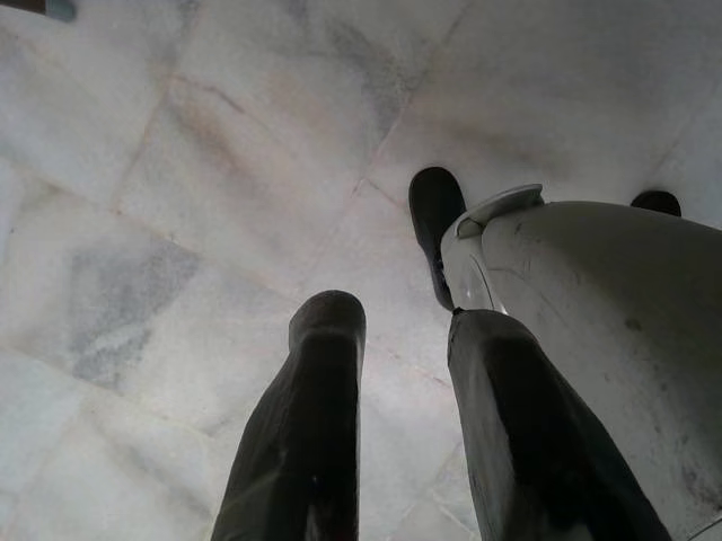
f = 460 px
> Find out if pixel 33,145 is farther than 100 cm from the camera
No
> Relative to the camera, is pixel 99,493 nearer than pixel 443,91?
No
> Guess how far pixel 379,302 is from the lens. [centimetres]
64.0
